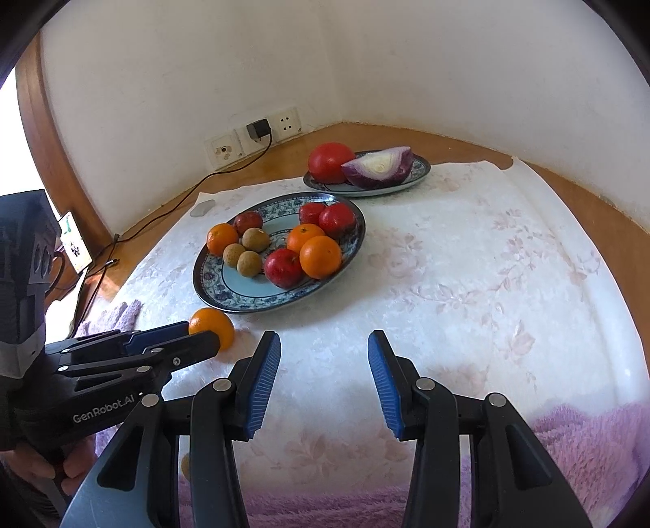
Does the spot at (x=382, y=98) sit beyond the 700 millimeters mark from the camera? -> No
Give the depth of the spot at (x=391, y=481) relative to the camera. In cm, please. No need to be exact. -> 9 centimeters
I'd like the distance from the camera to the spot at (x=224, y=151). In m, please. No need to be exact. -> 0.55 meters
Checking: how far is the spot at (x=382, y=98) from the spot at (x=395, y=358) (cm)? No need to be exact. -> 64 centimeters
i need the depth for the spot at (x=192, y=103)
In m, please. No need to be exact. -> 0.44 meters
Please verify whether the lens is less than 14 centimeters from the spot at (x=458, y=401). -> Yes
